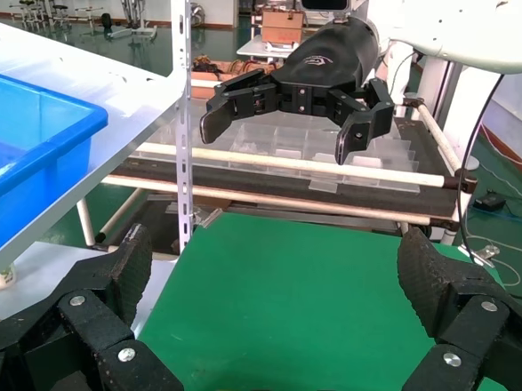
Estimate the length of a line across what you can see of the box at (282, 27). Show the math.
Real size ≈ 30.0 cm
Endpoints: (262, 26), (301, 28)
Size in pixels = sqrt((301 - 262)^2 + (28 - 26)^2) = 39 px
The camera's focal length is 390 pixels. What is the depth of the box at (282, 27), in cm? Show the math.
Distance from the camera = focal length * real size / size in pixels = 390 * 30.0 / 39 = 300.0 cm
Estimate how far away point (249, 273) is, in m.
0.710
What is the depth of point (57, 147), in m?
0.305
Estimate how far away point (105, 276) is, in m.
0.121
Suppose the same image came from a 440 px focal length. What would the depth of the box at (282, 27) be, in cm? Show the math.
Distance from the camera = focal length * real size / size in pixels = 440 * 30.0 / 39 = 338.5 cm
